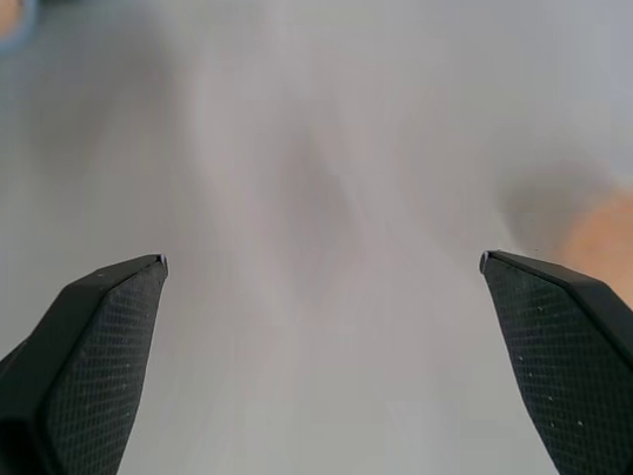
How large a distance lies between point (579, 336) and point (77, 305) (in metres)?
0.076

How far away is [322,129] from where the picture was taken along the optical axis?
0.188 meters

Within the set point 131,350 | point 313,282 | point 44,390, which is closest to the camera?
point 44,390

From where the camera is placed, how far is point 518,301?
3.52 inches

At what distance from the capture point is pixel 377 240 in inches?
6.73

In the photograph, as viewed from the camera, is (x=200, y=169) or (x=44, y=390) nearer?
(x=44, y=390)

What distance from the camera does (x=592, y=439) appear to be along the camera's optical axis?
6.8 cm

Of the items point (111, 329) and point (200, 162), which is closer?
point (111, 329)

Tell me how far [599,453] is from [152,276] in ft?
0.267

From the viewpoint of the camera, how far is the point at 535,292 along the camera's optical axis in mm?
82

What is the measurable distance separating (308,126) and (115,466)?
0.468ft

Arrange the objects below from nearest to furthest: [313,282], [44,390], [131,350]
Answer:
[44,390], [131,350], [313,282]

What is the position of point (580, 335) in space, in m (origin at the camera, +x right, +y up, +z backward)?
(0.039, -0.015, -0.070)

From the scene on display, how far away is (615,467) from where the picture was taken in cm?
6.4

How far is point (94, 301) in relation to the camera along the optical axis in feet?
0.229

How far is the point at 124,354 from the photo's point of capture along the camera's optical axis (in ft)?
0.257

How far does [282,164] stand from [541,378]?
0.414ft

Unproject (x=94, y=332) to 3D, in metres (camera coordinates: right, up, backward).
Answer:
(-0.032, -0.014, -0.067)

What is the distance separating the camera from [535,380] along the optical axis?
83 mm

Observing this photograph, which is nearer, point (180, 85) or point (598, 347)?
point (598, 347)

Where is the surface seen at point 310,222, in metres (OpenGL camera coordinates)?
(-0.003, 0.006, -0.176)

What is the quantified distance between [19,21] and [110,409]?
0.154 m

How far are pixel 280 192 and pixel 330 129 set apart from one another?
3.3cm
